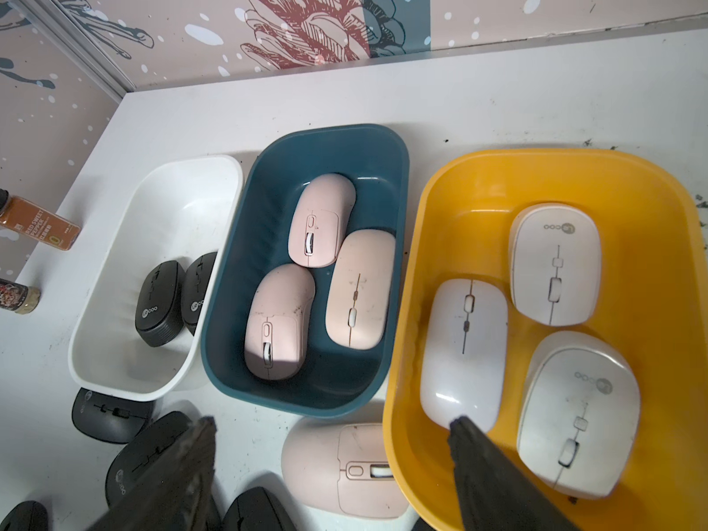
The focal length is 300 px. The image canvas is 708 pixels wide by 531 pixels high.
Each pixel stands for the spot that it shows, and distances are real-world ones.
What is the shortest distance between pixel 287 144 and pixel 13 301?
0.454 meters

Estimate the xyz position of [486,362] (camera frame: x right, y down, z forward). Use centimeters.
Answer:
(9.6, 6.6, 22.7)

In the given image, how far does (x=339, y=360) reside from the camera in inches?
10.90

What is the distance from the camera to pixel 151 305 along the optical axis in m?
0.319

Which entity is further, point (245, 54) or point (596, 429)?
point (245, 54)

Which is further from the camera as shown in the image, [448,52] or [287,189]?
[448,52]

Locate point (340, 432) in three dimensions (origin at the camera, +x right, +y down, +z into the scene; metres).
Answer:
(-0.012, 0.120, 0.229)

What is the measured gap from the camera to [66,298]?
403mm

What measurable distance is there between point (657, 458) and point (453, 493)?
0.391 feet

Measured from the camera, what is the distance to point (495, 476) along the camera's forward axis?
72 millimetres

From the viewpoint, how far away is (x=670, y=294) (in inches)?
7.97

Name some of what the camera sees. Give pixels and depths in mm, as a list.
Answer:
- blue bin (369,131): 287 mm
- yellow bin (599,155): 224 mm
- white bin (181,164): 359 mm

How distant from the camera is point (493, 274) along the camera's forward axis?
0.894 feet

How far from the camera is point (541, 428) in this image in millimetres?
208

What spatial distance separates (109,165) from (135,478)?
1.597 feet

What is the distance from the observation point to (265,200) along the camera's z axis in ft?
1.058

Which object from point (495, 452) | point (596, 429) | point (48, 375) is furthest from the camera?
point (48, 375)

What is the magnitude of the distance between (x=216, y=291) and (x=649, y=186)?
0.335 meters
